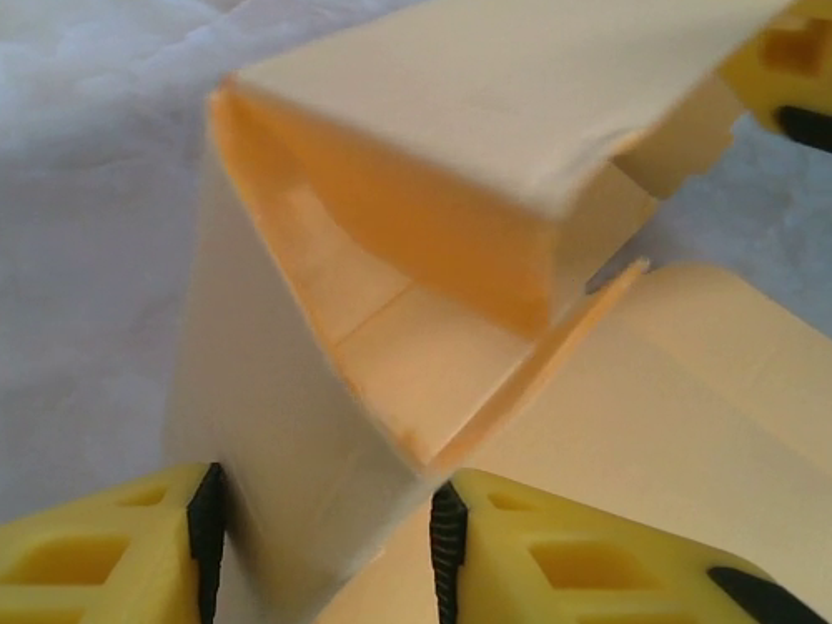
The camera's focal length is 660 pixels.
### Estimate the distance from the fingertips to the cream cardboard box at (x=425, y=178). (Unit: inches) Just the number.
2

